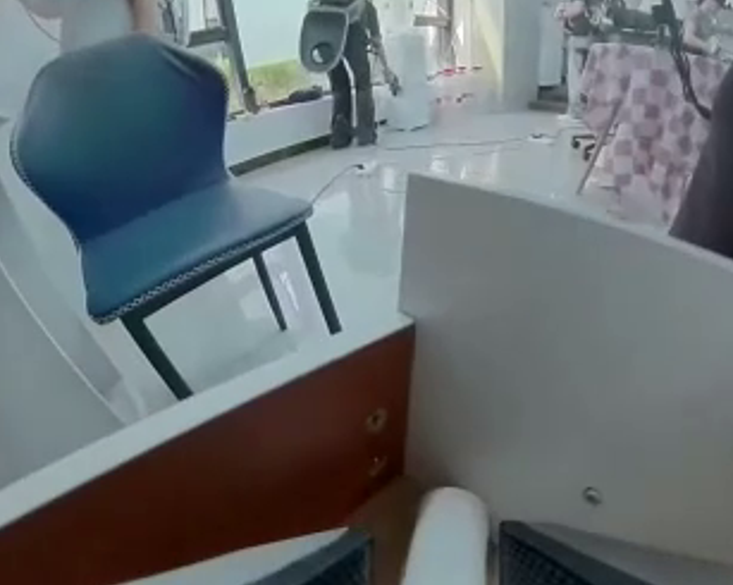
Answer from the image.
**Question:** How distant is the spot at pixel (464, 397) from the spot at pixel (354, 285)?
a: 2293 mm b: 1110 mm c: 260 mm d: 537 mm
**Answer:** b

**Question:** Say how far the spot at pixel (605, 244) is from the spot at pixel (428, 82).
a: 1646 mm b: 3599 mm
**Answer:** b

**Question:** Depth to the spot at pixel (445, 454), please.
a: 105 mm b: 152 mm
**Answer:** b

**Question:** From the camera, how far is the spot at pixel (605, 244)?
a: 82 mm b: 142 mm c: 48 mm
**Answer:** a

